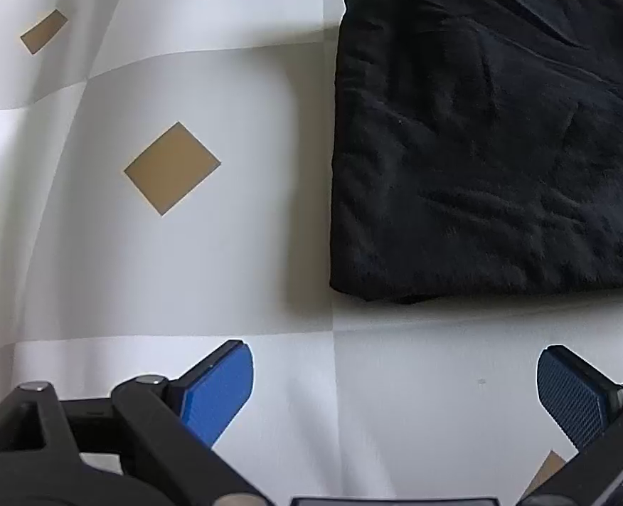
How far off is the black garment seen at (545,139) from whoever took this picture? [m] around 0.240m
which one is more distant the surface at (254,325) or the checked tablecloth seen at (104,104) the checked tablecloth seen at (104,104)
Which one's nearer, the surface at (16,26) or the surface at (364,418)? the surface at (364,418)
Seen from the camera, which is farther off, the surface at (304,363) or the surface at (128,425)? the surface at (304,363)
